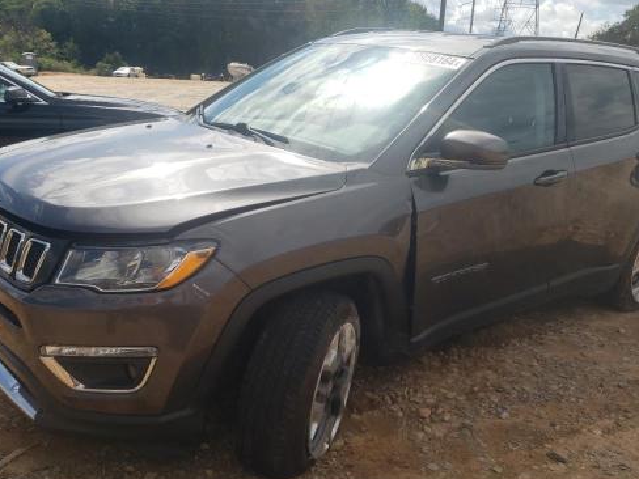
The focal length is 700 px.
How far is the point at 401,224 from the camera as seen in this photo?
2.88 m

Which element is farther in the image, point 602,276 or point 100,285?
point 602,276

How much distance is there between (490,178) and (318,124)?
849mm

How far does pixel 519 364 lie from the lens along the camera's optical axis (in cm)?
388

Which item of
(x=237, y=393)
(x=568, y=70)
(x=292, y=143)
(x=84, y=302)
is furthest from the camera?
(x=568, y=70)

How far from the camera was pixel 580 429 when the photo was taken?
3286mm

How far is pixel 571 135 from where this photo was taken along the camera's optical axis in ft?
12.5

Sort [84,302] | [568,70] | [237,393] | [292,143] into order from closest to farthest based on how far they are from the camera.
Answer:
[84,302], [237,393], [292,143], [568,70]

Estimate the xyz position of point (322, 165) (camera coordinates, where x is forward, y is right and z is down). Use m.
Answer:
(2.86, 0.01, -0.30)

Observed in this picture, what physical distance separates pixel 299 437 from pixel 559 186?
6.54 ft

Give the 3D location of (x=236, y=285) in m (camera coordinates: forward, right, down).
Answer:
(2.36, -0.28, 0.16)

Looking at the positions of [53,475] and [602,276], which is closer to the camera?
[53,475]

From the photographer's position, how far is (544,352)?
160 inches

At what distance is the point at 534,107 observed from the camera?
3644 millimetres

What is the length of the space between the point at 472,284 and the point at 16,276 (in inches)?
78.0

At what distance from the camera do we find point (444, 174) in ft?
10.1

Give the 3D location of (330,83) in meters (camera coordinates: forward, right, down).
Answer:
(3.53, 0.06, -0.79)

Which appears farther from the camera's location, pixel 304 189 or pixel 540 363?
pixel 540 363

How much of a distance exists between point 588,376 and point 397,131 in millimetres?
1878

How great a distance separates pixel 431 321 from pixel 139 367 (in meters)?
1.41

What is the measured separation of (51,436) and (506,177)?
2.36 m

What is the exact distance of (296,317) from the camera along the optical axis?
258 cm

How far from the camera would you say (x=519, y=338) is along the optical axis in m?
4.23
